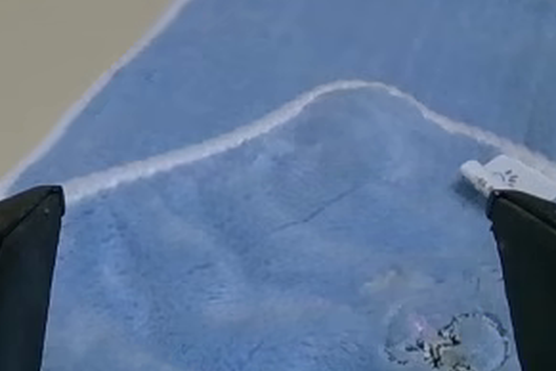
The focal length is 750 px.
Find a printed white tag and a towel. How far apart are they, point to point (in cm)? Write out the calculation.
Printed white tag: pixel (501, 173), depth ≈ 24.1 cm
Towel: pixel (281, 329), depth ≈ 20.4 cm
Gap in the image plane ≈ 8.5 cm
Depth gap = 24.1 − 20.4 = 3.7 cm
Distance = √(gap in the image plane² + depth gap²) = √(8.5² + 3.7²) = 9.3 cm
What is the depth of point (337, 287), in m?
0.21
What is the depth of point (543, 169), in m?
0.24
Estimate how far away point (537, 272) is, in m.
0.10
